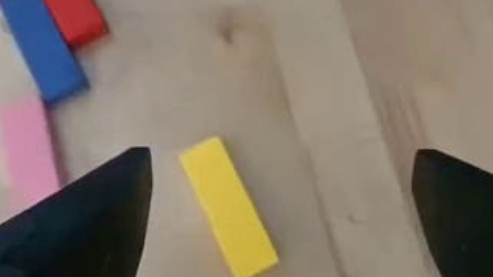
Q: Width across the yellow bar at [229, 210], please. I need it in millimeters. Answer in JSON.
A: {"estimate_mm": 25}
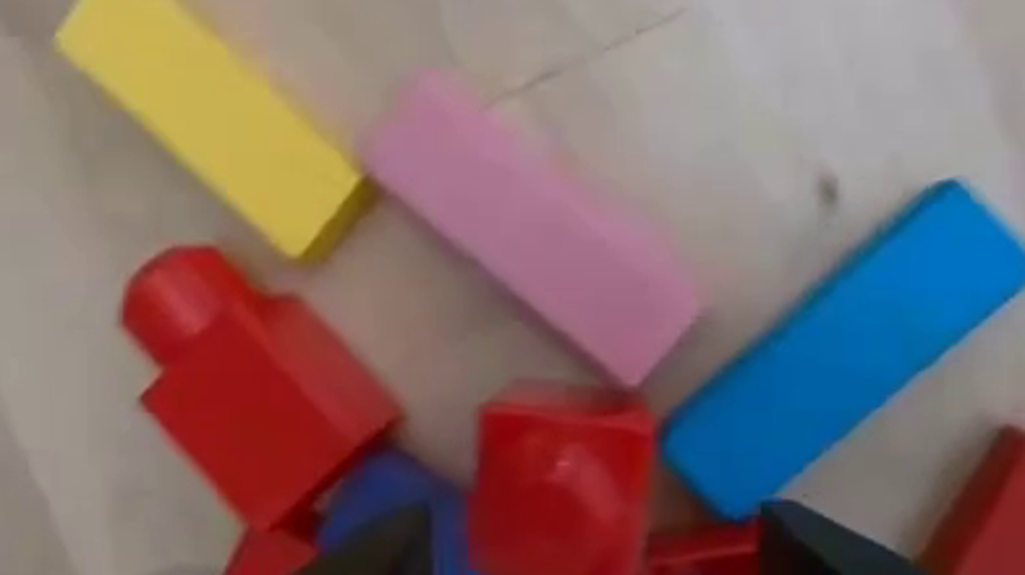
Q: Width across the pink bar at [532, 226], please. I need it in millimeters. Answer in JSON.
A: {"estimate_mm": 26}
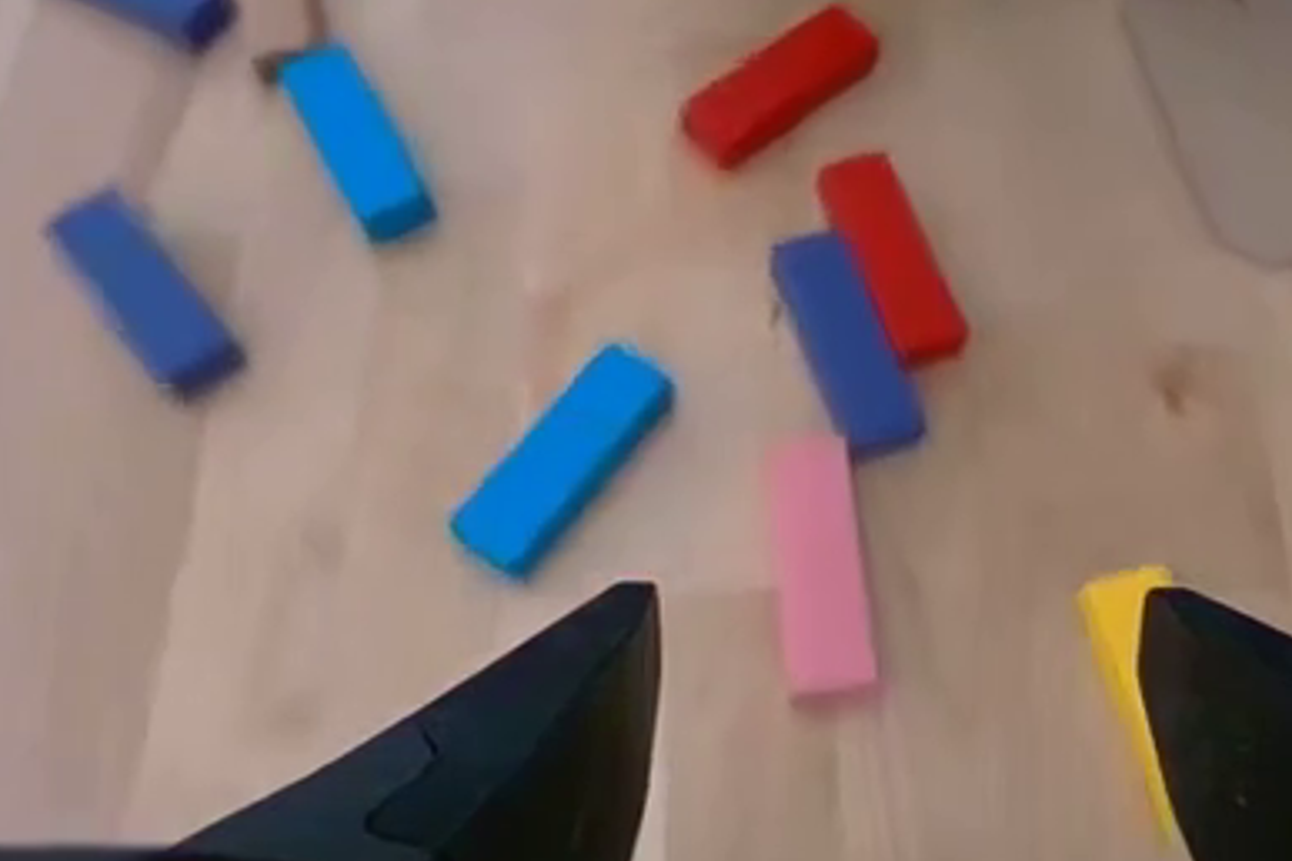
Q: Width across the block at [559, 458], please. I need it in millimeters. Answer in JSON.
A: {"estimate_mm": 27}
